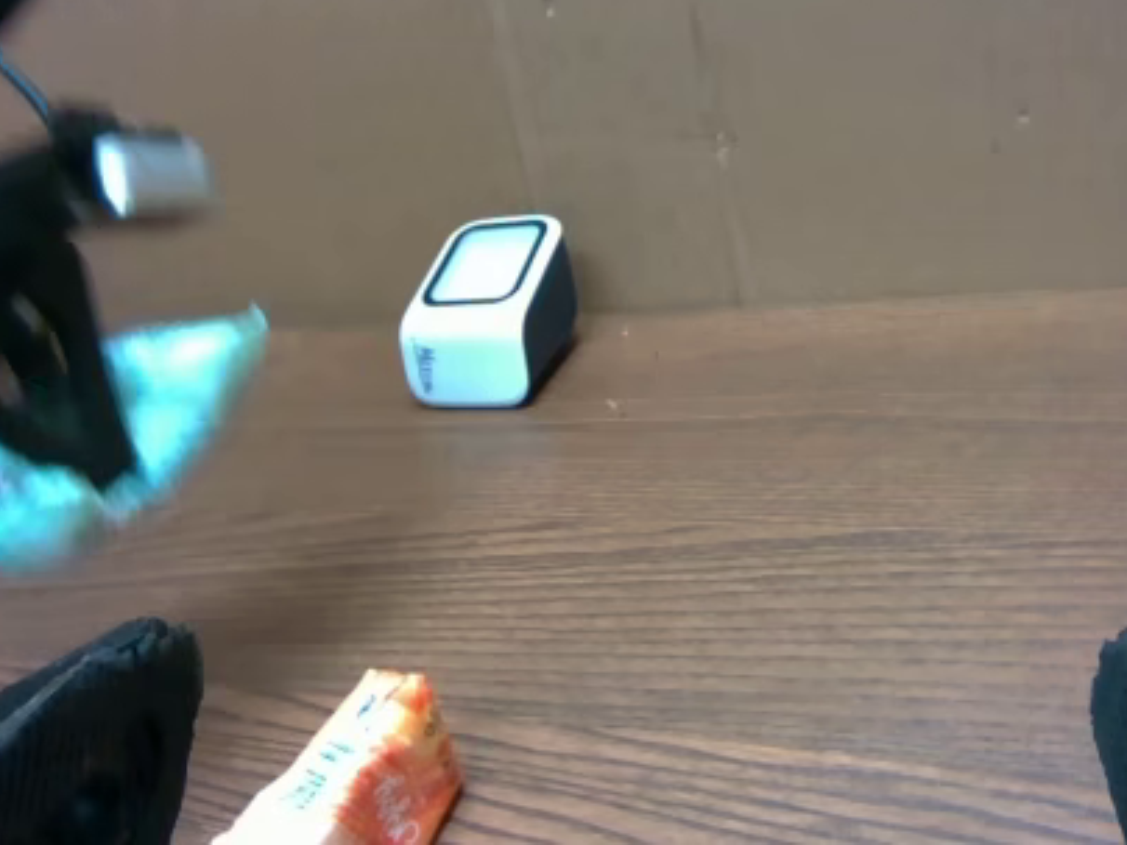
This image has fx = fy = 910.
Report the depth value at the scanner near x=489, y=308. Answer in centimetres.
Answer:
Around 56.3 cm.
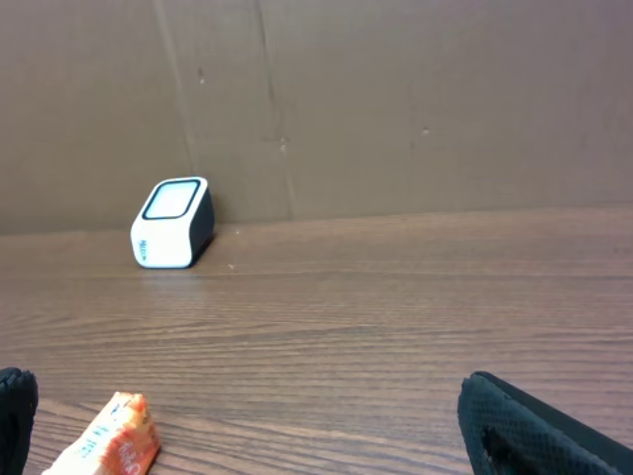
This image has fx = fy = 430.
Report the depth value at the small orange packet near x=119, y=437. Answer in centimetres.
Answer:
Around 27.2 cm.
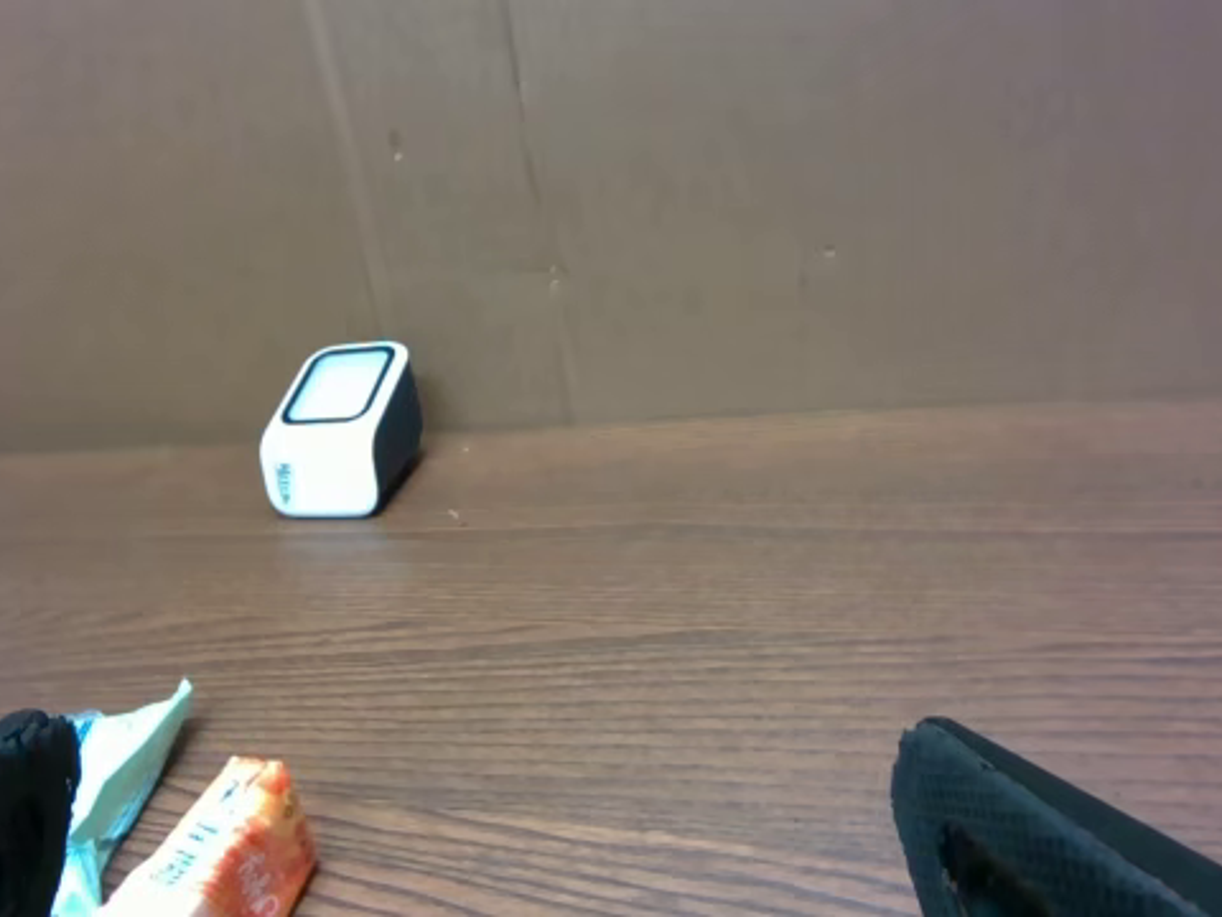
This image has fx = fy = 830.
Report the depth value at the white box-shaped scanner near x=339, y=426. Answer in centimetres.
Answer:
Around 56.3 cm.
